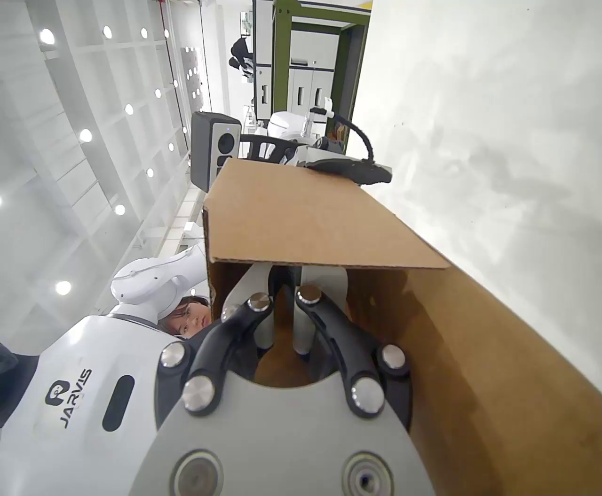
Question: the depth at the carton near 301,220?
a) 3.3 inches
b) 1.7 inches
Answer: a

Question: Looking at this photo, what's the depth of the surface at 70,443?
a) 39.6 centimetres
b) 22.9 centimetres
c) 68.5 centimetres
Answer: b

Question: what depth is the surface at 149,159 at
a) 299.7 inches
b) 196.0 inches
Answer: b

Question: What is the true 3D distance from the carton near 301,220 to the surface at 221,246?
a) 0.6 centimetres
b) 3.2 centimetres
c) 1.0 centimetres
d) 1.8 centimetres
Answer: b

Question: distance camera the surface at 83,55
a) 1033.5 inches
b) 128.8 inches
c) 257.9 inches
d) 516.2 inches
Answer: b

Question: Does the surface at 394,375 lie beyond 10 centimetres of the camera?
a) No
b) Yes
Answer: a

